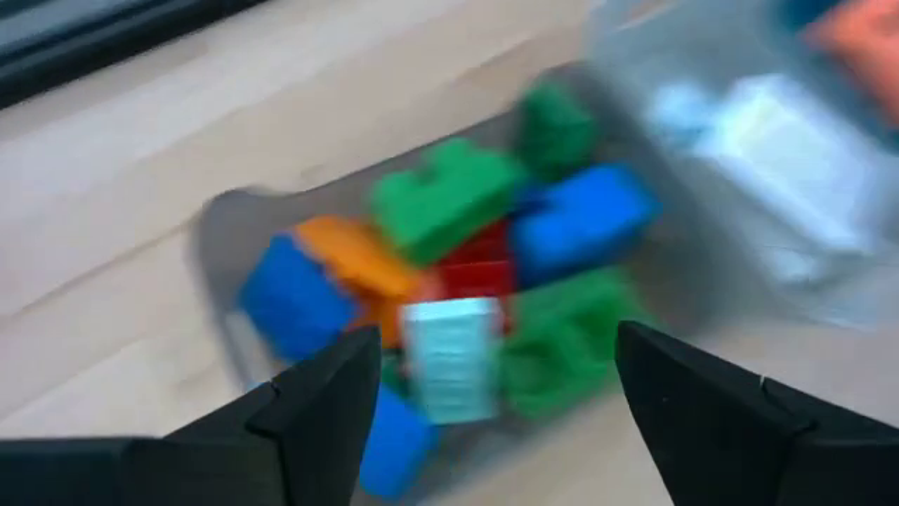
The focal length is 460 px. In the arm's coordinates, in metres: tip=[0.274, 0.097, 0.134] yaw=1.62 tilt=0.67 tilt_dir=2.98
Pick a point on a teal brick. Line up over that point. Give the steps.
Teal brick: at (453, 357)
Where the gripper would land: (446, 364)
Error right in the picture: about 0.003 m
Error up in the picture: about 0.003 m
Picture right, in the arm's axes = (cos(yaw), sin(yaw)) = (cos(1.62), sin(1.62)) = (-0.049, 0.999)
Picture up, in the arm's axes = (-sin(yaw), cos(yaw)) = (-0.999, -0.049)
Move = error right * picture right + error up * picture up = 0.003 * (-0.049, 0.999) + 0.003 * (-0.999, -0.049) = (-0.003, 0.003) m
Target = tip + move = (0.274, 0.097) + (-0.003, 0.003) = (0.271, 0.100) m
Distance to move = sqrt((-0.003)^2 + 0.003^2) = 0.004 m
Lined up before the move (within 0.02 m)? 0.004 < 0.02, so yes
